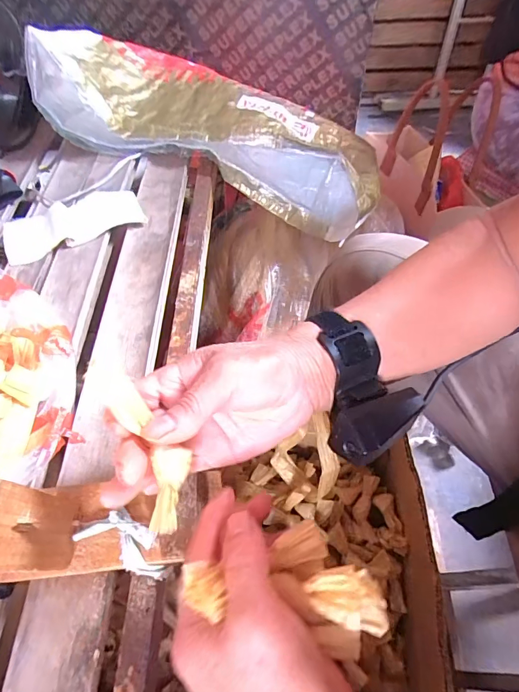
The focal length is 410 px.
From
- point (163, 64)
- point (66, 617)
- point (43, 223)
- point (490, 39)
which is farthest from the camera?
point (490, 39)

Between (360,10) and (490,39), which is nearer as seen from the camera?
(490,39)

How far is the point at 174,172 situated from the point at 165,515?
1.515ft

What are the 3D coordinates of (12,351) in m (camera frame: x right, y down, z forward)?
(-0.228, 0.005, 0.374)

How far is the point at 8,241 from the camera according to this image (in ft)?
1.54

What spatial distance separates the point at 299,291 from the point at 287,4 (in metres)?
0.85

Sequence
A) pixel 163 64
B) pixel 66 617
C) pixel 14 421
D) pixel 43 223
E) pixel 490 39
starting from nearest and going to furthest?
pixel 66 617 < pixel 14 421 < pixel 43 223 < pixel 163 64 < pixel 490 39

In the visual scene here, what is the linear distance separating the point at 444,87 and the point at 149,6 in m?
1.13

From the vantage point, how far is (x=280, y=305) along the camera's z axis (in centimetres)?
62.2

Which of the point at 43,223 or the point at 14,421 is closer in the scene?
the point at 14,421

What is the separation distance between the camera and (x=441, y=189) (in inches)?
33.08

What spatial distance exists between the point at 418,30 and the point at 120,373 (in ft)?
5.78

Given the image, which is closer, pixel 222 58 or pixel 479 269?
pixel 479 269

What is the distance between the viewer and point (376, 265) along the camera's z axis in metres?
0.36

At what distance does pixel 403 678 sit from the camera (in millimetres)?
423

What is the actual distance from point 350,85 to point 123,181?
942 millimetres

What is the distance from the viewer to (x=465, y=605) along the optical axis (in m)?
0.60

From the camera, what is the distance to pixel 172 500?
0.23 metres

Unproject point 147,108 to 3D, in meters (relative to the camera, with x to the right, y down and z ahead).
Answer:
(-0.166, -0.351, 0.600)

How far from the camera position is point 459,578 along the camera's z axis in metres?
0.56

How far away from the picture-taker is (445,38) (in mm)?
1525

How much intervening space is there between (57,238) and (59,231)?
0.01 metres

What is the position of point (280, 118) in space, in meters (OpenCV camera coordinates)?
(0.031, -0.339, 0.605)
